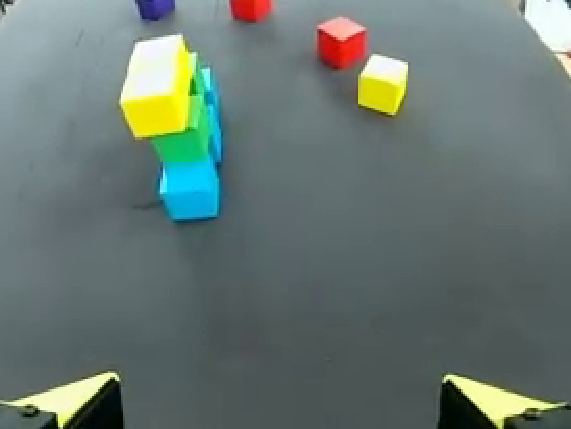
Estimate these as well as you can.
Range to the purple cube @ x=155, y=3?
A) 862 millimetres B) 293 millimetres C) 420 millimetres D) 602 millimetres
C)
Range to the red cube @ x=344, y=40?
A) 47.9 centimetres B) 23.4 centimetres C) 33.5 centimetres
C)
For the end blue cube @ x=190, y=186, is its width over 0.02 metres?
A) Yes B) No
A)
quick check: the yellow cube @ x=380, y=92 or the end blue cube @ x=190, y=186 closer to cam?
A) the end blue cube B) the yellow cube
A)
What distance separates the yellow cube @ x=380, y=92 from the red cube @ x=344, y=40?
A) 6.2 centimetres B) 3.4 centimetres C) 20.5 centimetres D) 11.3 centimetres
A)
